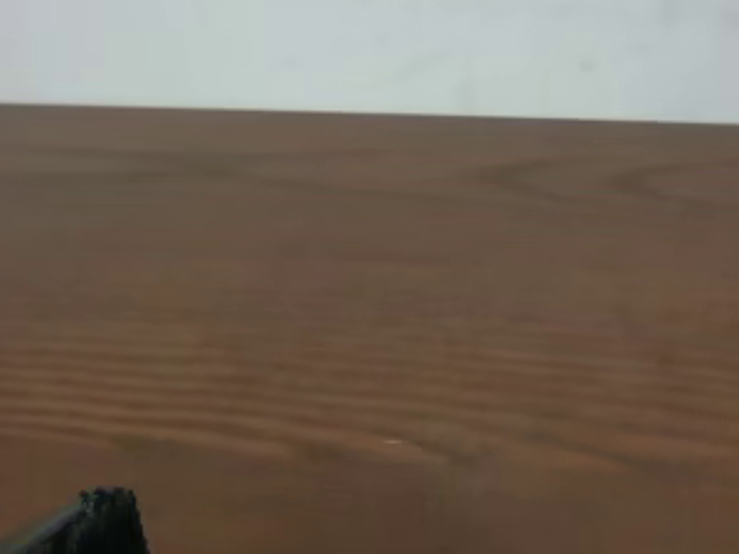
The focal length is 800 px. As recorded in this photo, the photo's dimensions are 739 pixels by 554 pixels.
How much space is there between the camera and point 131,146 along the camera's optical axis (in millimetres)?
605

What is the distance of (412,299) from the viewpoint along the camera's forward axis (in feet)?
1.381

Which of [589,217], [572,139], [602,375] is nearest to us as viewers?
[602,375]

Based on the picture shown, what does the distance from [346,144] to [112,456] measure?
30.3cm

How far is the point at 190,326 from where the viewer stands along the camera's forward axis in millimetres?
420

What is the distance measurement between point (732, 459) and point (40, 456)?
281 millimetres

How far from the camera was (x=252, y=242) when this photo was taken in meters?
0.482

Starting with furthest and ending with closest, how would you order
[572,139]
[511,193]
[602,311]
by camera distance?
[572,139] → [511,193] → [602,311]

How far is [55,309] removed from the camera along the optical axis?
44.3 cm

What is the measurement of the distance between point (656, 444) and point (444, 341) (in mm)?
115

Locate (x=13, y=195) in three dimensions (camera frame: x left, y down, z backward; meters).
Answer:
(0.223, -0.053, -0.554)

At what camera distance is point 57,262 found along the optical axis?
480 mm

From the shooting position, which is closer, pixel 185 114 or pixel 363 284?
pixel 363 284

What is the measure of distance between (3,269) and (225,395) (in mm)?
180

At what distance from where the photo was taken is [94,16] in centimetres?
62.7

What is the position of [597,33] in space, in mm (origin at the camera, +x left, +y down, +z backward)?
(-163, -175, -550)

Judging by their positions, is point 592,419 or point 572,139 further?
point 572,139

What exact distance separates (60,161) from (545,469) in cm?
42.3

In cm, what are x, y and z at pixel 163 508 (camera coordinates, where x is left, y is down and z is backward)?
(7.5, 8.7, -32.4)

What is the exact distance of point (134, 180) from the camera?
559 mm

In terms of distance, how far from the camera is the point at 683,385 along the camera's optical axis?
34.7 centimetres

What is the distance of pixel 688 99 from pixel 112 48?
43.7cm
